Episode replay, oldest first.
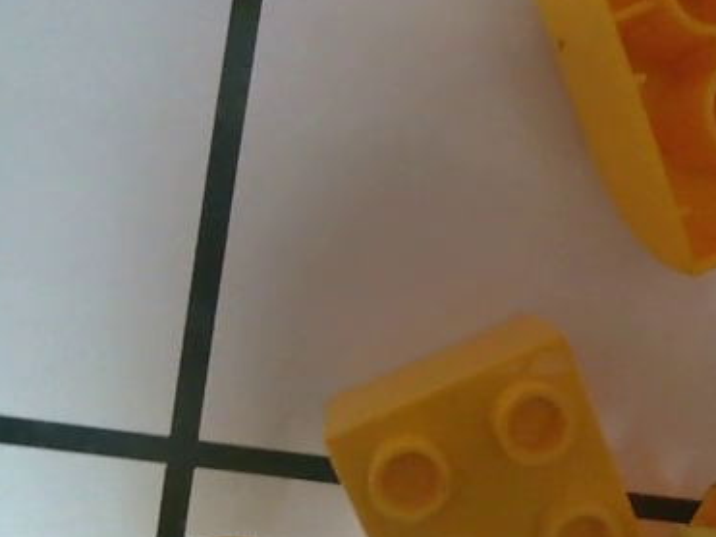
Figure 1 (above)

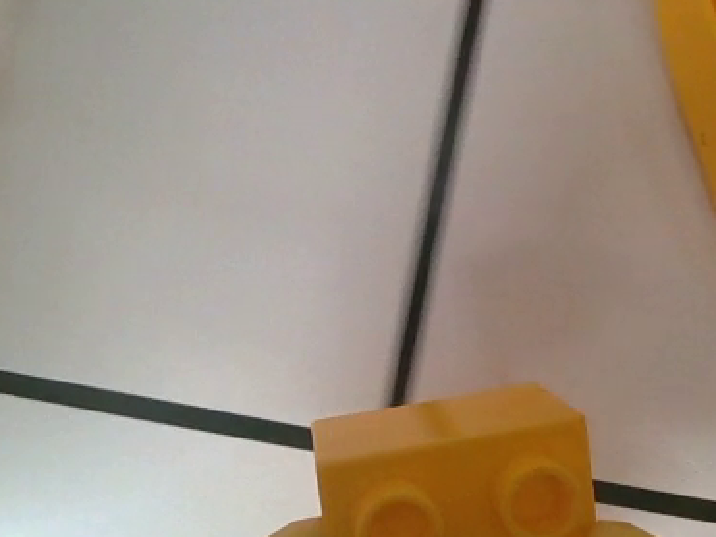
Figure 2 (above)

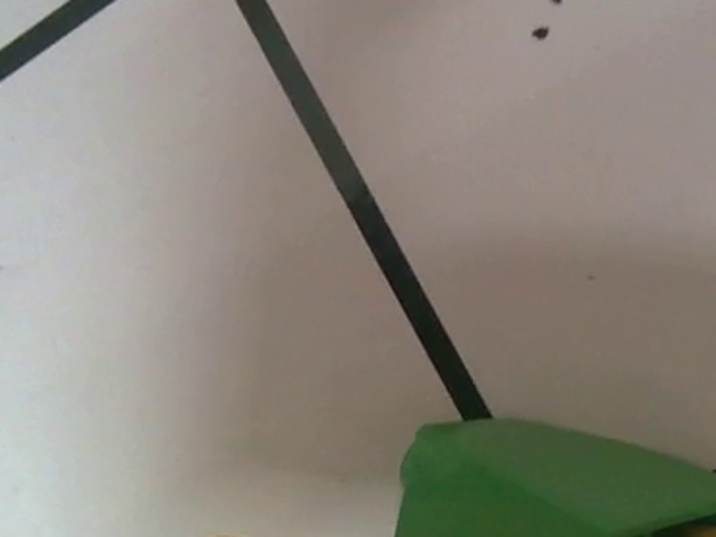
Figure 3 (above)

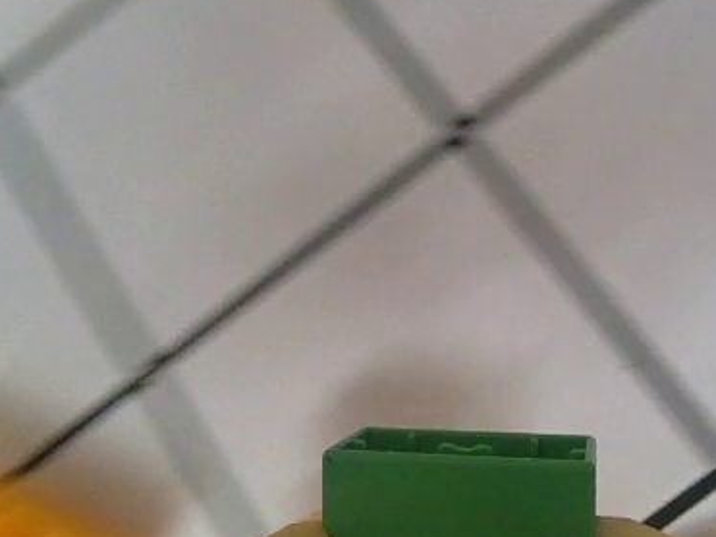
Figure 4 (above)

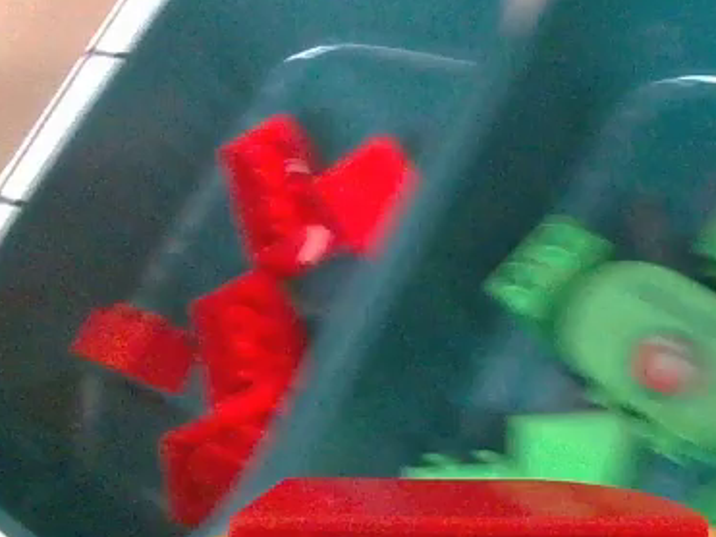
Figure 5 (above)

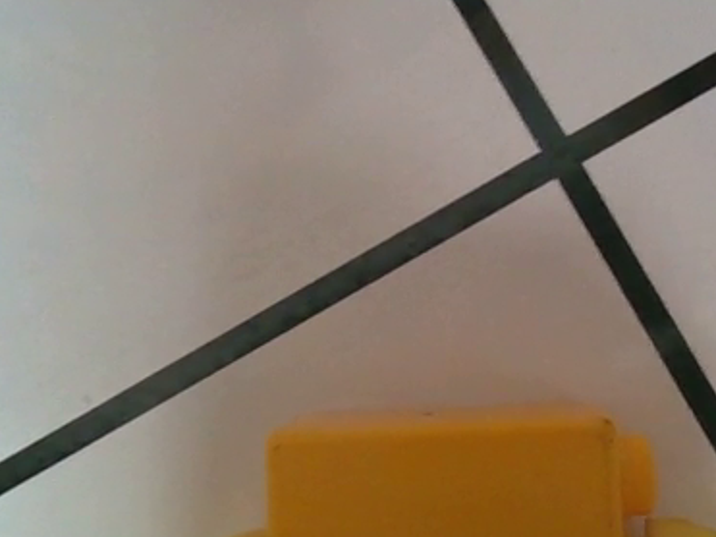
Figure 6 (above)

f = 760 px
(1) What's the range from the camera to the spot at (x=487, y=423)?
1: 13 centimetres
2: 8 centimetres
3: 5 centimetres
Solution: 2
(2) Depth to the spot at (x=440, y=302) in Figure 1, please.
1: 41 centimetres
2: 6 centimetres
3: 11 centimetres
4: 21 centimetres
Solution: 3
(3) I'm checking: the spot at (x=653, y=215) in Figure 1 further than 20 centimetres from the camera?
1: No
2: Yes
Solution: 1
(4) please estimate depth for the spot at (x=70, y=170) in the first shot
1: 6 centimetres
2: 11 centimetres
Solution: 2
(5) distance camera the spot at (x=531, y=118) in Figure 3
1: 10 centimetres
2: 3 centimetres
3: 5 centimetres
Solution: 1
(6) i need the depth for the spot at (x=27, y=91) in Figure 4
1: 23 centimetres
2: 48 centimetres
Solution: 1
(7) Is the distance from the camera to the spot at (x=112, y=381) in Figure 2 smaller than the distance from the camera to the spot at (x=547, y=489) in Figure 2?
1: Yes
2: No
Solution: 2
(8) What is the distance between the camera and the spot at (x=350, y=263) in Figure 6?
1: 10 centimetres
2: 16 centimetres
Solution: 1
